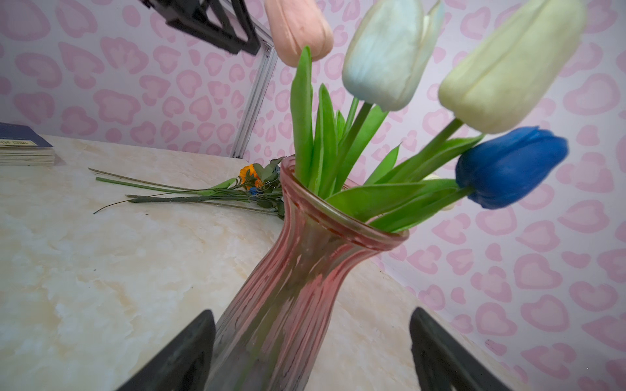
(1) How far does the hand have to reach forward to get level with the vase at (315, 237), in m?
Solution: 0.043 m along the approach axis.
